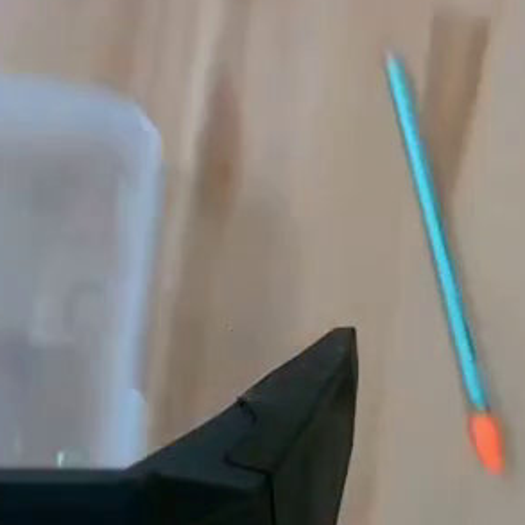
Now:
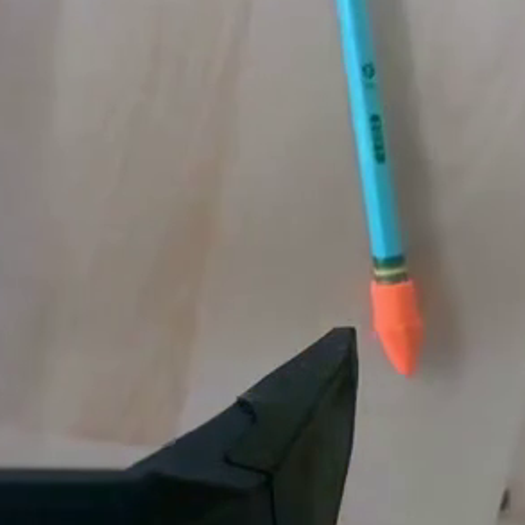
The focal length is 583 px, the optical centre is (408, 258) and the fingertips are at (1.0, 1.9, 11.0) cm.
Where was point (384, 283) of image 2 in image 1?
[478, 415]
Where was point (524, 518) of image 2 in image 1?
out of view
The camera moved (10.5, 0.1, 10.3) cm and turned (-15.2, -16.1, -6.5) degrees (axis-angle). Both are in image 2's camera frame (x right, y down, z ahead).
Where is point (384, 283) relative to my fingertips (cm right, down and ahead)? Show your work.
Same point in image 1: (478, 415)
Lens distortion: small
Without the rotation = (478, 415) rotated by (15.2, 16.1, 6.5) degrees = (638, 278)
Shift in x = 638 - 384 = 254 px
Pixels from centre = 638 - 408 = 230 px
Depth = (focal length * move right - pixels from centre * move ahead) / shift = (583 * 10.5 - 230 * 10.3) / 254 = (6121.5 - 2369) / 254 = 3752.5 / 254 = 14.8 cm
Right of the camera = (x - centre x) * depth / focal length = (384 - 408) * 14.8 / 583 = -0.6 cm
Down from the camera = (y - centre y) * depth / focal length = (283 - 258) * 14.8 / 583 = 0.6 cm
Offset = (right, down, depth) - fingertips = (-0.6, 0.6, 14.8) - (1.0, 1.9, 11.0) = (-1.6, -1.3, 3.8) cm
Would closing now pinch that exact spot? no
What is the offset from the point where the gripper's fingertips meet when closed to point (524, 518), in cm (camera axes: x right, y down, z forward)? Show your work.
Same point in image 1: out of view, so can't triangulate
Depth: about 17.8 cm
Right of the camera = (x - centre x) * depth / focal length = (524 - 408) * 17.8 / 583 = 3.5 cm
Down from the camera = (y - centre y) * depth / focal length = (518 - 258) * 17.8 / 583 = 7.9 cm
Offset = (right, down, depth) - fingertips = (3.5, 7.9, 17.8) - (1.0, 1.9, 11.0) = (2.5, 6.0, 6.8) cm
Would closing now pinch that exact spot? no
